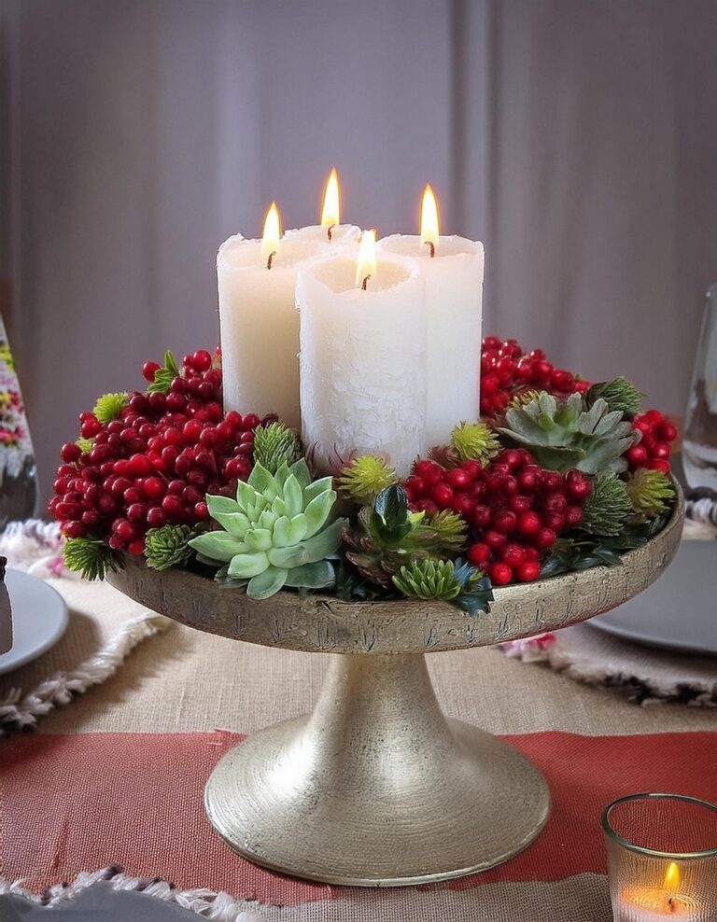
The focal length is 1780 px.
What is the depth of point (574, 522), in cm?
96.5
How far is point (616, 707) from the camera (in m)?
1.185
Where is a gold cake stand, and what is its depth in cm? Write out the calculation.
Location: (384, 726)
Edge pixels: (206, 787), (668, 563)
Apparent size = sqrt((668 - 206)^2 + (787 - 563)^2) = 513 px
True size: about 30.1 cm
Distance from the camera = focal length * true size / apparent size = 1780 * 30.1 / 513 = 104.4 cm
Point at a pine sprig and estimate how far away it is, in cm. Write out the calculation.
Location: (91, 557)
Edge pixels: (63, 551), (121, 565)
Apparent size = sqrt((121 - 63)^2 + (565 - 551)^2) = 60 px
True size: about 3.3 cm
Distance from the camera = focal length * true size / apparent size = 1780 * 3.3 / 60 = 97.9 cm
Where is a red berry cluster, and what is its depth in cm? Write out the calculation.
Location: (154, 460)
Edge pixels: (63, 527), (253, 413)
Apparent size = sqrt((253 - 63)^2 + (527 - 413)^2) = 222 px
True size: about 12.3 cm
Distance from the camera = focal length * true size / apparent size = 1780 * 12.3 / 222 = 98.6 cm
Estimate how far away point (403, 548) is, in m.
0.925
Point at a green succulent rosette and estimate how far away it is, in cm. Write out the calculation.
Location: (274, 531)
Edge pixels: (200, 557), (332, 510)
Apparent size = sqrt((332 - 200)^2 + (557 - 510)^2) = 140 px
True size: about 7.2 cm
Distance from the camera = focal length * true size / apparent size = 1780 * 7.2 / 140 = 91.5 cm
